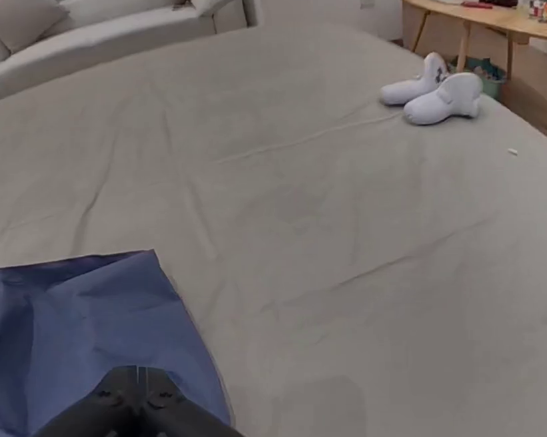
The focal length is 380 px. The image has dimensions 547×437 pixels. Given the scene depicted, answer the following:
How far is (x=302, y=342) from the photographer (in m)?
0.274

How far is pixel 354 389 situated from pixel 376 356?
0.030 meters

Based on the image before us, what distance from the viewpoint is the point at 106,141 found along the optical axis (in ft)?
1.629

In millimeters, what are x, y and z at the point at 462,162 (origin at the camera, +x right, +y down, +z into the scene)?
(230, -62, 428)

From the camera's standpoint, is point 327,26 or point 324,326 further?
point 327,26

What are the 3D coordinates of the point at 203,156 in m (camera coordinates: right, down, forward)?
(-0.083, -0.075, 0.451)

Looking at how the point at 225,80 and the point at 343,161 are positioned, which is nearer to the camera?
the point at 343,161

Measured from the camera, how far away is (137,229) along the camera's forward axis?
35.9 centimetres

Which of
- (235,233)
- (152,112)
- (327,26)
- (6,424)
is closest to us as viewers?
(6,424)

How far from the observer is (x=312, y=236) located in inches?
13.79

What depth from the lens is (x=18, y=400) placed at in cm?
20.9

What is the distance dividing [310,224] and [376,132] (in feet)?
0.618

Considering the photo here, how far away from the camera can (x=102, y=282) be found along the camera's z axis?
0.274 m

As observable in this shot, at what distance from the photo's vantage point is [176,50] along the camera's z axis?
80.9 centimetres

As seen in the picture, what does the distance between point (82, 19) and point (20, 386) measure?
2.192 meters

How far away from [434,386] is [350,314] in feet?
0.279

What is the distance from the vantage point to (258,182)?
1.343 ft

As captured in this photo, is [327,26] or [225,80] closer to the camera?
[225,80]

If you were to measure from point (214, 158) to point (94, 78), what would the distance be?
47.8 cm

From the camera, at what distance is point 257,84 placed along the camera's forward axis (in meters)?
0.604

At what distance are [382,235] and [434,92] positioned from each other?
0.885 ft

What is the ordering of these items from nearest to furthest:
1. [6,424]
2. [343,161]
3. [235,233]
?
[6,424] → [235,233] → [343,161]

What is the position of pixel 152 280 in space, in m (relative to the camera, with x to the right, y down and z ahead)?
(-0.094, 0.050, 0.287)
